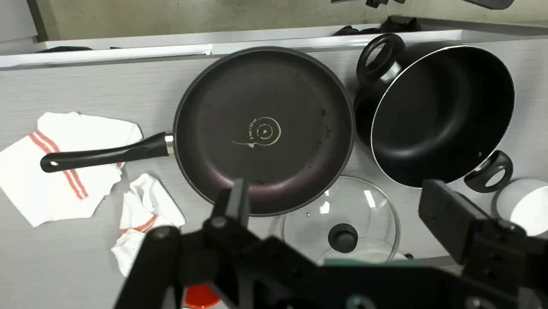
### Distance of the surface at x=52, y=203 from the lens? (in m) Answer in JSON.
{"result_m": 0.586}

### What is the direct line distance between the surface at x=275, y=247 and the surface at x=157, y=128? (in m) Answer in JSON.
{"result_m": 0.519}

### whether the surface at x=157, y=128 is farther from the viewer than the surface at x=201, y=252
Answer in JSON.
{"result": true}

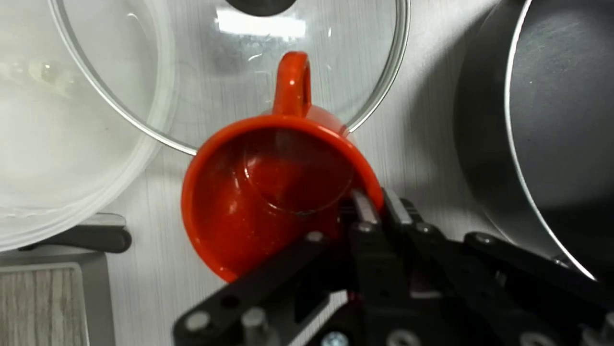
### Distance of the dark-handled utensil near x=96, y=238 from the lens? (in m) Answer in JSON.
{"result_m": 0.294}

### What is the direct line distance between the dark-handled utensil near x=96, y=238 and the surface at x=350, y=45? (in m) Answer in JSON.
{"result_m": 0.265}

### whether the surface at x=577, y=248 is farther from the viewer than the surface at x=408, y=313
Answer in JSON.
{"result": true}

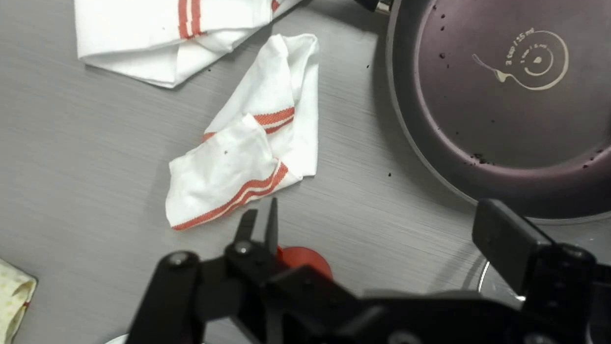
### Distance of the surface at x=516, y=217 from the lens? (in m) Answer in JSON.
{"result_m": 0.139}

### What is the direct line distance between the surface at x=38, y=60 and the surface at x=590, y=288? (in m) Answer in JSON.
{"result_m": 0.520}

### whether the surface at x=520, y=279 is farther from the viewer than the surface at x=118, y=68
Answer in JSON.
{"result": false}

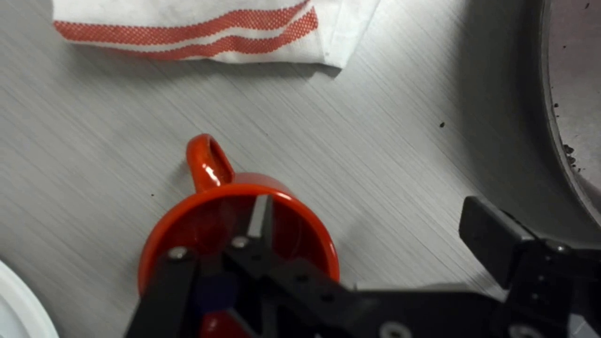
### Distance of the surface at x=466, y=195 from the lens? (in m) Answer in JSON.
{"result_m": 0.248}

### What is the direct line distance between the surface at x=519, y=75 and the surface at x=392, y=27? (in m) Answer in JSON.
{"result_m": 0.096}

